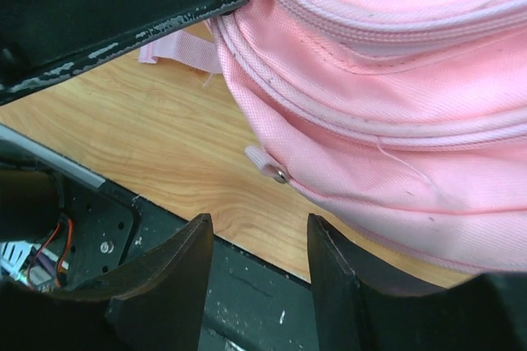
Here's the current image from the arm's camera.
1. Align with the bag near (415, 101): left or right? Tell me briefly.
That's right.
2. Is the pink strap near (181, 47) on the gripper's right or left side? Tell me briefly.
Left, I think.
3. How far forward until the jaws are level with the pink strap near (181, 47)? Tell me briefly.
Roughly 7.1 inches.
